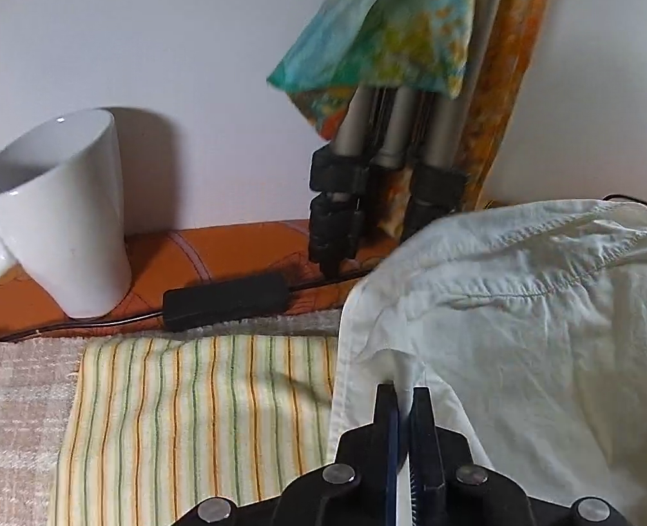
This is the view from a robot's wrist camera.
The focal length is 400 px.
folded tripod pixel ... (390, 155)
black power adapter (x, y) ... (225, 296)
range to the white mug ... 15.3 centimeters
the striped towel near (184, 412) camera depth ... 15.8 centimeters
